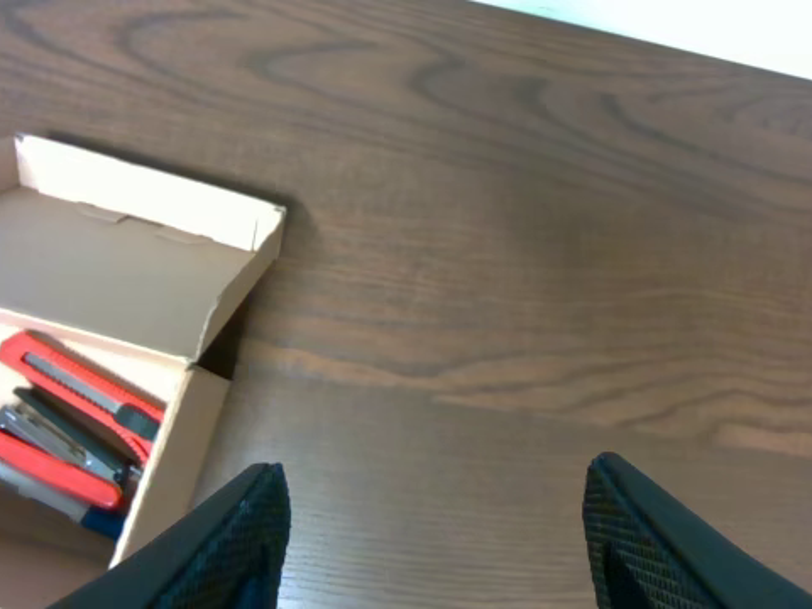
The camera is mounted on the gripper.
Does the red utility knife @ <56, 472> appear on the left or right relative to the tool tip?
[A] right
[B] left
B

